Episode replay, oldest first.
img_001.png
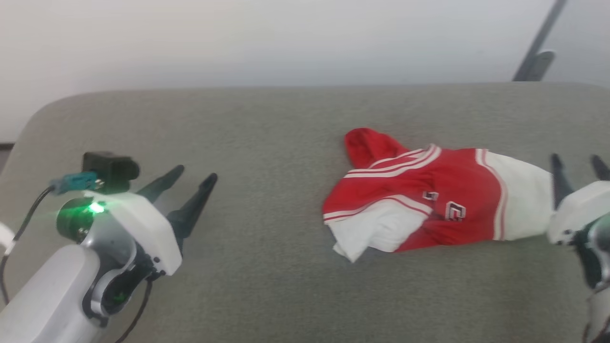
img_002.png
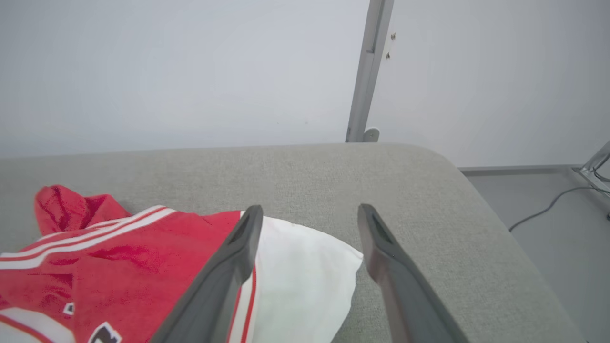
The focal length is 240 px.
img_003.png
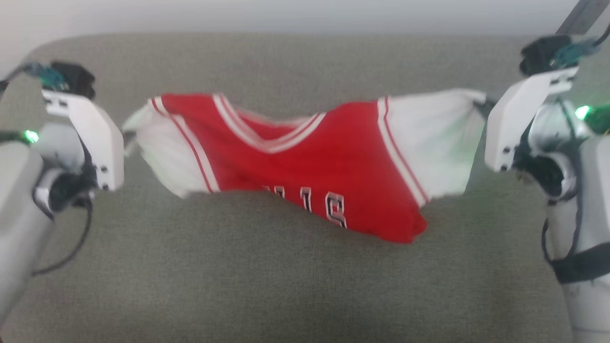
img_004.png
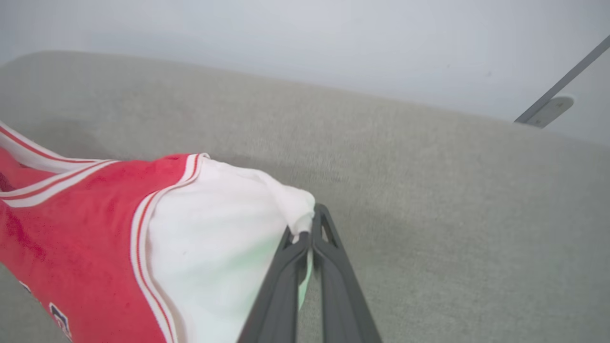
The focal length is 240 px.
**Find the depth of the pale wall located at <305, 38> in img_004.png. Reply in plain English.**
The distance between the lens and the pale wall located at <305, 38> in img_004.png is 40.4 centimetres.

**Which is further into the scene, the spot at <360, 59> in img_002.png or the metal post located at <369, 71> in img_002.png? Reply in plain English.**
Ranking the spot at <360, 59> in img_002.png and the metal post located at <369, 71> in img_002.png by depth, the farther comes out as the metal post located at <369, 71> in img_002.png.

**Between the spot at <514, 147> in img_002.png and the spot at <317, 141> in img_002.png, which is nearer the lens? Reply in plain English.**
Looking at the spot at <317, 141> in img_002.png and the spot at <514, 147> in img_002.png, the camera sits closer to the spot at <317, 141> in img_002.png.

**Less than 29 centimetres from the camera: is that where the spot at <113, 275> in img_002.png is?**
yes

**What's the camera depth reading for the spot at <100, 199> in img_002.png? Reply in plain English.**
The spot at <100, 199> in img_002.png has a depth from the camera of 23.6 centimetres.

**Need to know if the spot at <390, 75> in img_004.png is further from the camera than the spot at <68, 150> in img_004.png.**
yes

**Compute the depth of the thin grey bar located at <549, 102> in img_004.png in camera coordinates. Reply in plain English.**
The thin grey bar located at <549, 102> in img_004.png has a depth from the camera of 43.8 centimetres.

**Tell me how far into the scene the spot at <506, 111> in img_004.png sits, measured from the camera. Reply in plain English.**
The estimated depth of the spot at <506, 111> in img_004.png from the camera is 41.9 centimetres.

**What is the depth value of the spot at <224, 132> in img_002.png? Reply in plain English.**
The z-distance from the camera to the spot at <224, 132> in img_002.png is 53.8 centimetres.

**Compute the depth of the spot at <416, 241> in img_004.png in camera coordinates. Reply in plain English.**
The distance between the camera and the spot at <416, 241> in img_004.png comes out to 21.7 centimetres.

